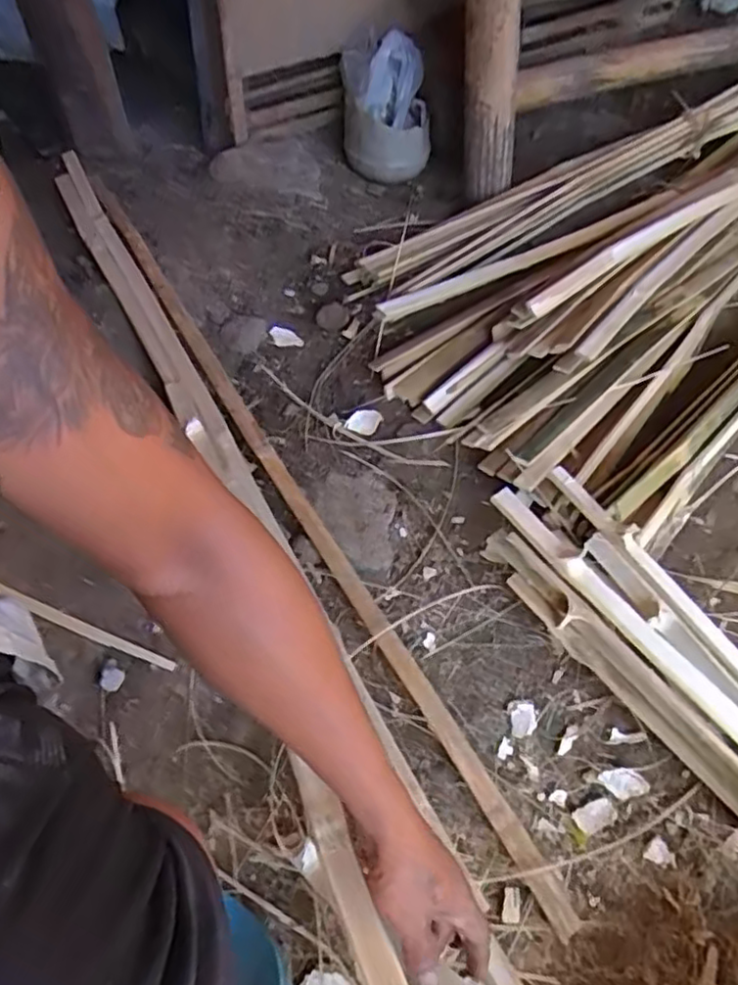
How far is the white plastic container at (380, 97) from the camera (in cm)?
110.5
